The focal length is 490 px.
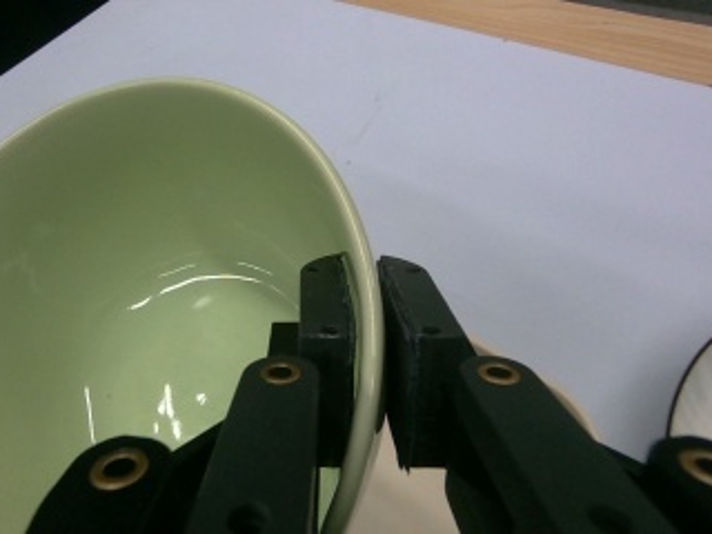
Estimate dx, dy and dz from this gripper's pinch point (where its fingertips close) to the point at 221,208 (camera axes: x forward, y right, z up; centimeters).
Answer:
(0.3, -3.3, 2.1)

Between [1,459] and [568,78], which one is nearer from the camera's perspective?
[1,459]

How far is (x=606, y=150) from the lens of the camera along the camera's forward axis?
0.292 meters

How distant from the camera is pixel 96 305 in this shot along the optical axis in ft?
0.416

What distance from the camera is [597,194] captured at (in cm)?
27.5

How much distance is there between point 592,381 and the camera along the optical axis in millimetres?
220

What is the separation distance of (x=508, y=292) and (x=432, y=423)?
0.187 meters

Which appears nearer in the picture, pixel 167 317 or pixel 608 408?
pixel 167 317

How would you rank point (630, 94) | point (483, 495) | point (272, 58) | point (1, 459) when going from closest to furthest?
point (483, 495), point (1, 459), point (630, 94), point (272, 58)

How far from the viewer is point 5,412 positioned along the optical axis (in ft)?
0.367

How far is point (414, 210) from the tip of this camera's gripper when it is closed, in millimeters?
180

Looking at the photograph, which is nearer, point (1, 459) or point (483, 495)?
point (483, 495)

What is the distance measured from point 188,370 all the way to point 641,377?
19.2 centimetres

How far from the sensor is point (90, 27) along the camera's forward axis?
1.532ft

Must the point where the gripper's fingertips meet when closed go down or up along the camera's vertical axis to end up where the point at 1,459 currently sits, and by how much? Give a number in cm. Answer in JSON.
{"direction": "down", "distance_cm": 3.9}

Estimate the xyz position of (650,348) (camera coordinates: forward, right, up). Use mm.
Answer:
(225, 131, -36)

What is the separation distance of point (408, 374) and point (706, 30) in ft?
1.372

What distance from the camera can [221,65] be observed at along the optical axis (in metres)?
0.394

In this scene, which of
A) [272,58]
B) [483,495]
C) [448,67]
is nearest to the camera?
[483,495]

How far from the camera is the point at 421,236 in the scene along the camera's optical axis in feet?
0.898

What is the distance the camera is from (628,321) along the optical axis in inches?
9.19

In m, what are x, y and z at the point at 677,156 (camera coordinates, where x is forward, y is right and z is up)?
(0.283, 0.178, 0.062)

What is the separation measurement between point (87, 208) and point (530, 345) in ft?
0.639

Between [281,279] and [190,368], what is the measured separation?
0.037 meters

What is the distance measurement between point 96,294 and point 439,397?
3.92 inches

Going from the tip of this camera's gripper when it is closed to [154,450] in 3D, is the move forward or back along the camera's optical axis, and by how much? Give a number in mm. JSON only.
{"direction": "back", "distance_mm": 59}

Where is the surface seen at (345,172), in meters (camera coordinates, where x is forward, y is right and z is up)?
(0.310, -0.007, 0.061)
